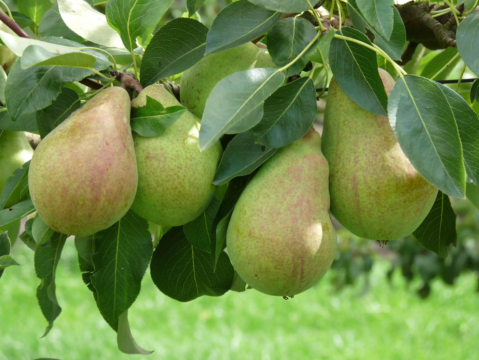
In the actual world, the cluster of pears seen at column 267, row 204 is how far from the green pear seen at column 370, row 171? A rough figure will do.
3 inches
how about the green pear seen at column 370, row 171, is it farther than 30 inches from the camera
Write 1 for yes and 0 for no.
0
Check if point column 78, row 12 is closer to camera than the shaded leaf seen at column 428, row 132. Write 1 for yes and 0 for no.
0
Could you estimate how far the cluster of pears is from the camera? A rough figure will do.
20 inches
Distance of point column 95, row 193 from the lens? A rough figure will do.
18 inches
